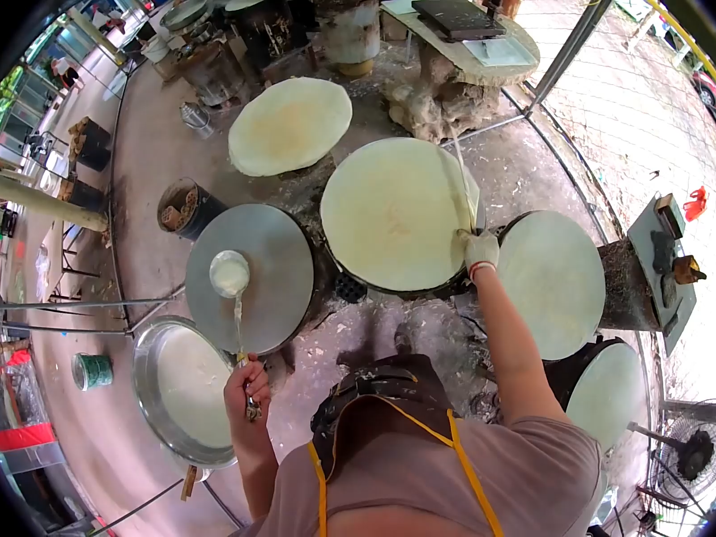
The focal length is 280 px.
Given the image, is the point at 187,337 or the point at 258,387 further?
the point at 187,337

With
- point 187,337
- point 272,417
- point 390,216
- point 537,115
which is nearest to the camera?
point 390,216

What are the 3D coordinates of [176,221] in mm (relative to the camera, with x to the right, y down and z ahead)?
(-941, -244, 1179)

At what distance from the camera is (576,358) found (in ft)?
1.967

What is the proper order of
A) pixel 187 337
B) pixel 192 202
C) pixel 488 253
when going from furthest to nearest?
1. pixel 192 202
2. pixel 187 337
3. pixel 488 253

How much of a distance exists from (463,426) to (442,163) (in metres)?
0.590

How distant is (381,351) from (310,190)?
88.3cm

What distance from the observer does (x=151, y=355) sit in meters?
0.848

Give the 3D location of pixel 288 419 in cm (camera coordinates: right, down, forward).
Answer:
(-42.1, 88.5, 141.2)

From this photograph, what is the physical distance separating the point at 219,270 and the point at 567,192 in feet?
6.776

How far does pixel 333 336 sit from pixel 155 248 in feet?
5.096

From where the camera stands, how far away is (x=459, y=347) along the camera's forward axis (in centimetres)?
136.6

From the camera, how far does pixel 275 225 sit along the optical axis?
665mm

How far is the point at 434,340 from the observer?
4.571 feet

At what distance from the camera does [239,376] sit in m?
0.353

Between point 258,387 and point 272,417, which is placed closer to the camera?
point 258,387

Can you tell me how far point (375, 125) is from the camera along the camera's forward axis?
162.3 centimetres

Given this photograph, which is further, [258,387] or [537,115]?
[537,115]

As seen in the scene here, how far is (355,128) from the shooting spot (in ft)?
5.364

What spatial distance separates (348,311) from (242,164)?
3.101 ft

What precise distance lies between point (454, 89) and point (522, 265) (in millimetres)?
1080

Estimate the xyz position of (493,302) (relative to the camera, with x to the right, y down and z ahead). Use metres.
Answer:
(0.240, 0.061, 0.442)

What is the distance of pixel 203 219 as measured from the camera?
120.1 cm
